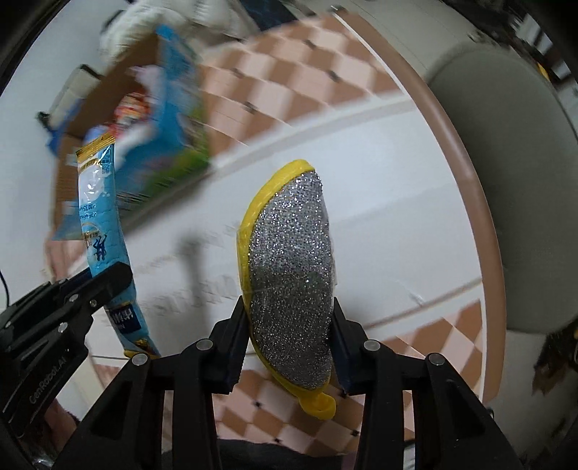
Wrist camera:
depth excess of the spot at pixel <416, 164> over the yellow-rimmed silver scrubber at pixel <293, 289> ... 10.2 centimetres.
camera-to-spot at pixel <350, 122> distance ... 21.6 centimetres.
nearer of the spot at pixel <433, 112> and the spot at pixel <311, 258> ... The spot at pixel <311, 258>.
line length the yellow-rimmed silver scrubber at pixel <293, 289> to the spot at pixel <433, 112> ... 25.9 centimetres.
